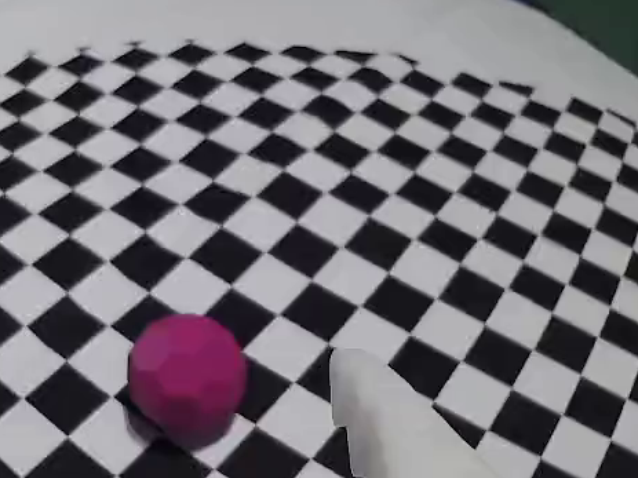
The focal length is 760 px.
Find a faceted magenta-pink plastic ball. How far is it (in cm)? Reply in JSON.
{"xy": [186, 358], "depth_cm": 19.9}
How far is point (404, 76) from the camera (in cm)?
36.9
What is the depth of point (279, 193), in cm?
29.5
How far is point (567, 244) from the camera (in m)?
0.286
